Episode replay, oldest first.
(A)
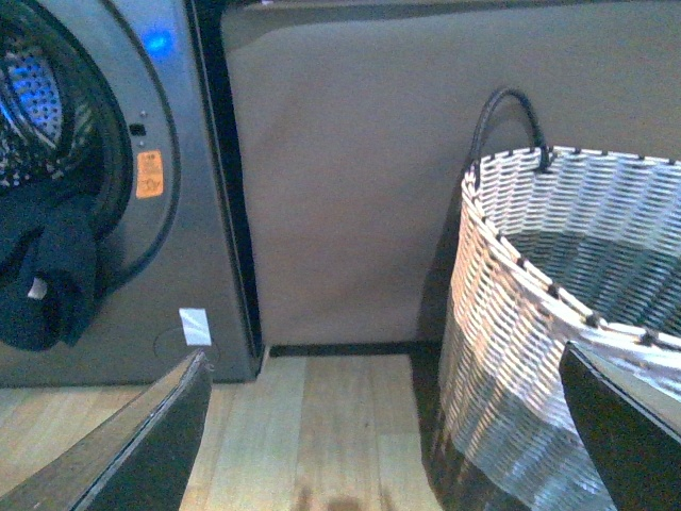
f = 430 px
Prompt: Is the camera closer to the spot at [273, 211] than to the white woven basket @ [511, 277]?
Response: No.

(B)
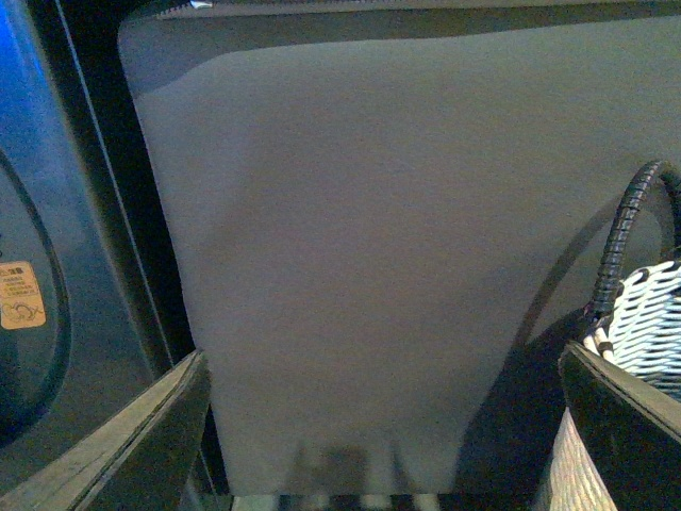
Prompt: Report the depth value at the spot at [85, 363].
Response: 34.3 centimeters.

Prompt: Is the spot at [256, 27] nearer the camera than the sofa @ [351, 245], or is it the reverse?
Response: The spot at [256, 27].

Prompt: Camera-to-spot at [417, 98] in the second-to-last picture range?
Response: 48.3 centimeters.

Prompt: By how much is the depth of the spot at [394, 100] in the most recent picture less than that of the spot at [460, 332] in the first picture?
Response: 19.6 centimeters.

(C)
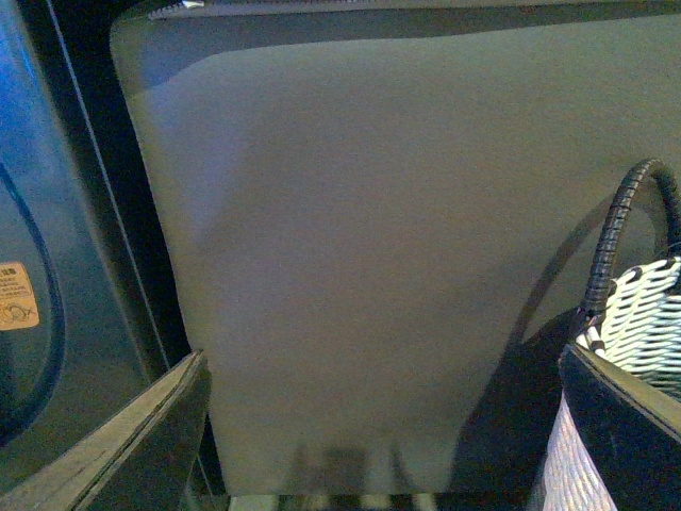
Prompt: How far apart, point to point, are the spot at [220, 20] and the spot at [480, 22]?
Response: 15.0 centimeters.

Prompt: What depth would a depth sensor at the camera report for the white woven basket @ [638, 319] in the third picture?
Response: 32.3 centimeters.

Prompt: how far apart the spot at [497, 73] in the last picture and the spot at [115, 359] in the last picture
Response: 34.9 centimeters.

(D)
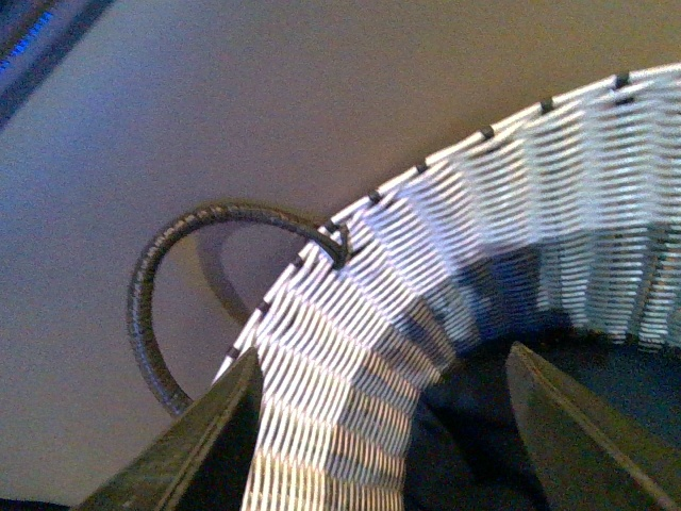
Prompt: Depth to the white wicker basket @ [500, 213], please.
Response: 27.2 centimeters.

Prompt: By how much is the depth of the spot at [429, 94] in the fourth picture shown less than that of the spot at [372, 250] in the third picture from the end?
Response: 6.5 centimeters.

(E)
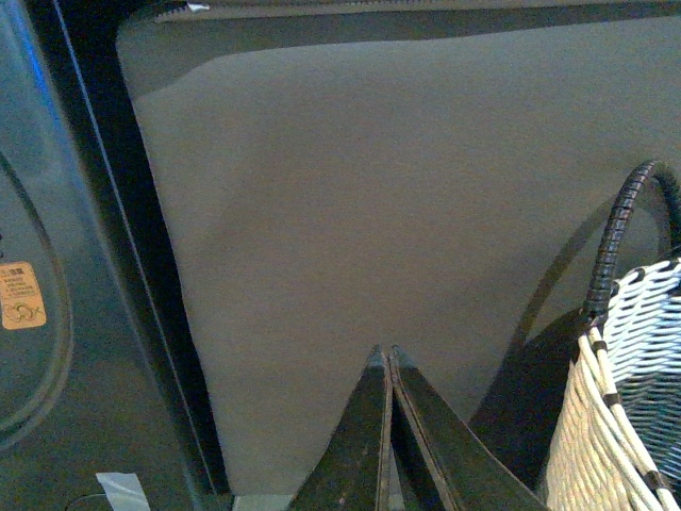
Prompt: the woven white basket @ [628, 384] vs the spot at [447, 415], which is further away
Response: The woven white basket @ [628, 384].

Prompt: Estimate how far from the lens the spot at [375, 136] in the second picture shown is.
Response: 27.4 centimeters.

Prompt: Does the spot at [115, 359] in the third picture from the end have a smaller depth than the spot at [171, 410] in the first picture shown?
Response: No.

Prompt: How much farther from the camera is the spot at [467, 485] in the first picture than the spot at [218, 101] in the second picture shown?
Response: 26.5 centimeters.

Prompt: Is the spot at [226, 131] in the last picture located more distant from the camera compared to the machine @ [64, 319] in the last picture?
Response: No.

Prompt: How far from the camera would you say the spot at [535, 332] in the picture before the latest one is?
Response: 36.1 centimeters.

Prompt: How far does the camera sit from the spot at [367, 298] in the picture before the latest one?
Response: 30.3 centimeters.

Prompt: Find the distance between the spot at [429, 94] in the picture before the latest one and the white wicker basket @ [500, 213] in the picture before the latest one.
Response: 8.7 centimeters.

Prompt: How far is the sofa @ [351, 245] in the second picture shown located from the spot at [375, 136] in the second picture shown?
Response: 8.0 centimeters.

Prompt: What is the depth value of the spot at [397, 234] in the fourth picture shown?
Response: 27.4 centimeters.

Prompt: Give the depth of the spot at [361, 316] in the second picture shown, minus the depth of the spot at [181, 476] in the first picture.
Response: 25.9 centimeters.

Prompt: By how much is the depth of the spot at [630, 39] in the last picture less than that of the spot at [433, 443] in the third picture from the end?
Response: 17.0 centimeters.

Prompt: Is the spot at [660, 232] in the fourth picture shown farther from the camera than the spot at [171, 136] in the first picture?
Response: No.

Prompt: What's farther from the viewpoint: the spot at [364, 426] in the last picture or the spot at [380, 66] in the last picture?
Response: The spot at [380, 66] in the last picture.

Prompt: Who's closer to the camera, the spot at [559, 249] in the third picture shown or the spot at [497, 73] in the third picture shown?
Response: The spot at [497, 73] in the third picture shown.

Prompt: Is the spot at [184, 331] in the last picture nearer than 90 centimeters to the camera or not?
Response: Yes.

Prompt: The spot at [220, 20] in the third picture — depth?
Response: 24.2 centimeters.

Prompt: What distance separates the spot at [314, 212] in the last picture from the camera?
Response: 30.2 centimeters.

